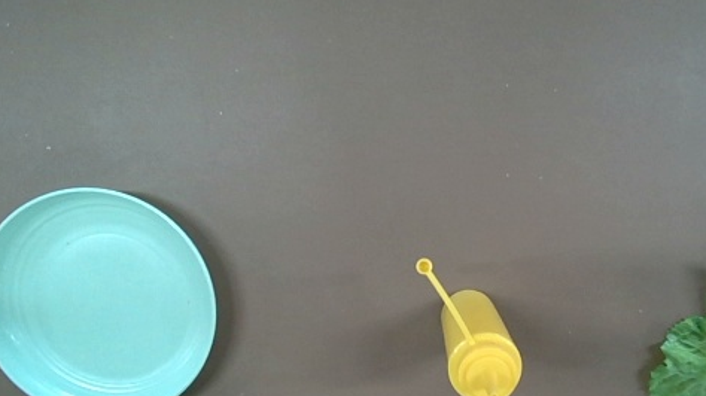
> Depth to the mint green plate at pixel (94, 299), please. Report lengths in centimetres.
That's 49.5 centimetres.
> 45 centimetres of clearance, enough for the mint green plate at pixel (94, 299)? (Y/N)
Y
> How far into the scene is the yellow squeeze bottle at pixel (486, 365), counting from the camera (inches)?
Around 14.0 inches.
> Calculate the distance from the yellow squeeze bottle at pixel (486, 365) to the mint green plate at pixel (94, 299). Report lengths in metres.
That's roughly 0.354 metres.
